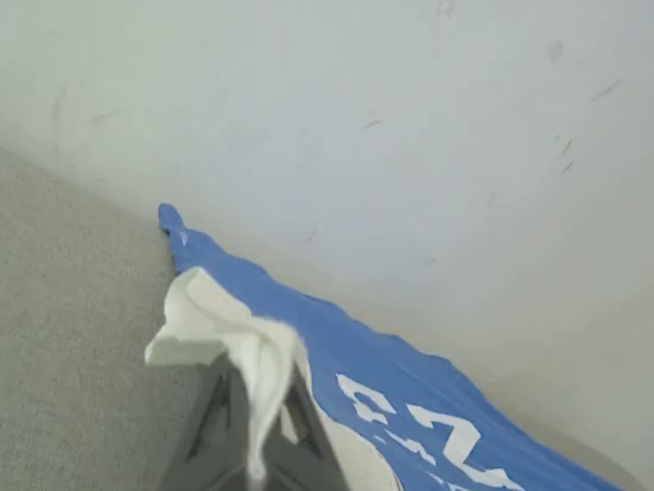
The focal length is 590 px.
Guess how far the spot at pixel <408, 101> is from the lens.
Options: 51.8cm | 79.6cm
51.8cm

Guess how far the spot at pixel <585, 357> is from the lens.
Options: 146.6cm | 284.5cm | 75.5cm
75.5cm

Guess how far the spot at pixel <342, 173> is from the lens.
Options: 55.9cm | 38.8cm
55.9cm

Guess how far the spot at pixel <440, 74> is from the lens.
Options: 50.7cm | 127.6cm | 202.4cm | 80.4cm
50.7cm

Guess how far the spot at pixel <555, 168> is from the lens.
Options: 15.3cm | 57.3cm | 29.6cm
57.3cm

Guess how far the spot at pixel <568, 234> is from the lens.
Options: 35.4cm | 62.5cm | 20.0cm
62.5cm

